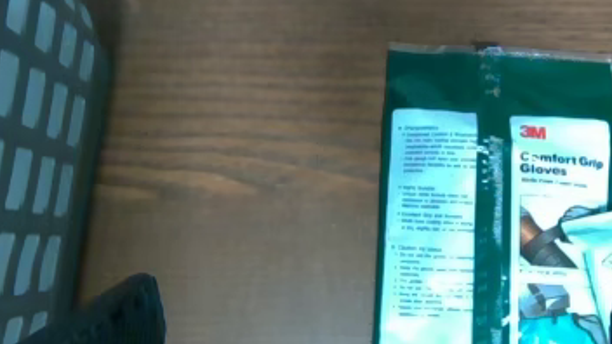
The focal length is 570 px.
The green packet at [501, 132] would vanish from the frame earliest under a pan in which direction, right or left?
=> Left.
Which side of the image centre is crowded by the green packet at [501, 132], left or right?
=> Right.
